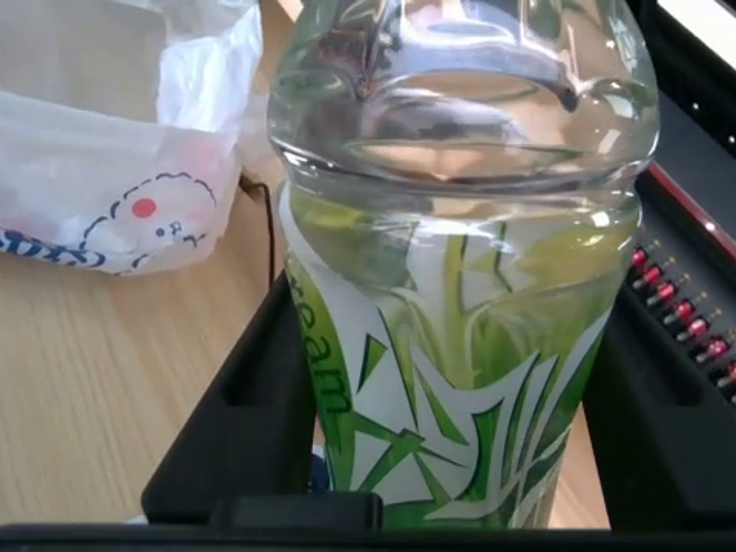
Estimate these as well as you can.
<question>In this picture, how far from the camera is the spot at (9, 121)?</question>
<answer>229 millimetres</answer>
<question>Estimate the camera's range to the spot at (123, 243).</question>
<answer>280 millimetres</answer>
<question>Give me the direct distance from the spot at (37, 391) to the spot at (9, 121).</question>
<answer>119 millimetres</answer>
